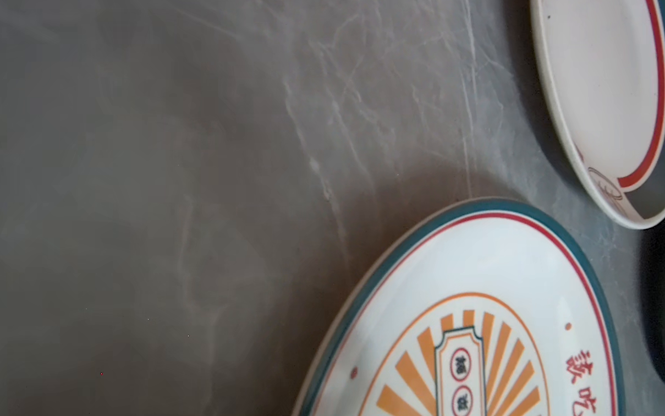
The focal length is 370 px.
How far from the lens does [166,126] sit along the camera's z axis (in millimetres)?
93

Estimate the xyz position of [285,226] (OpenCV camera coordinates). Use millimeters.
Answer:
(-14, 5, 107)

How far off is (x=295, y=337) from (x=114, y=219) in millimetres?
55

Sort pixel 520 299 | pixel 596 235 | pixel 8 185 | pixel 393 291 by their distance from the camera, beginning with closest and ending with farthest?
pixel 8 185 → pixel 393 291 → pixel 520 299 → pixel 596 235

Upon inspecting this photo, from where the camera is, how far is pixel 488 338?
143 millimetres

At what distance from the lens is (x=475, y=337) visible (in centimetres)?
13.9

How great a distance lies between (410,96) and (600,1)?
163 millimetres

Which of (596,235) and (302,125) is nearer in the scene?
(302,125)

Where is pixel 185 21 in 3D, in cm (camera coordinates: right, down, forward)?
(-3.7, -4.4, 9.9)

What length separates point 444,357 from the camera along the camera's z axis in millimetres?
129

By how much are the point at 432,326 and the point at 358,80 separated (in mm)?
82

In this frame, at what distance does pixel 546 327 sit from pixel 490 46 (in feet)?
0.39

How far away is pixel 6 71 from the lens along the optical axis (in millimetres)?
78

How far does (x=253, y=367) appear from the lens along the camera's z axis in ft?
0.32

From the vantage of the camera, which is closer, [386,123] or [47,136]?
[47,136]

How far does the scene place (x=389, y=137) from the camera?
132 millimetres

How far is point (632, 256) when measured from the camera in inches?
9.17

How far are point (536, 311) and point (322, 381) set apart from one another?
0.12 metres

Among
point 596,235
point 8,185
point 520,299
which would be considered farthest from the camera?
point 596,235

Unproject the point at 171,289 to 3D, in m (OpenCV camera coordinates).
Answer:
(-0.039, 0.019, 0.089)

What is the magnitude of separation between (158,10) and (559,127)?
15.3 cm

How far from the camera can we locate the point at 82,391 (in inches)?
3.02

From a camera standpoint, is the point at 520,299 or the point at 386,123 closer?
the point at 386,123
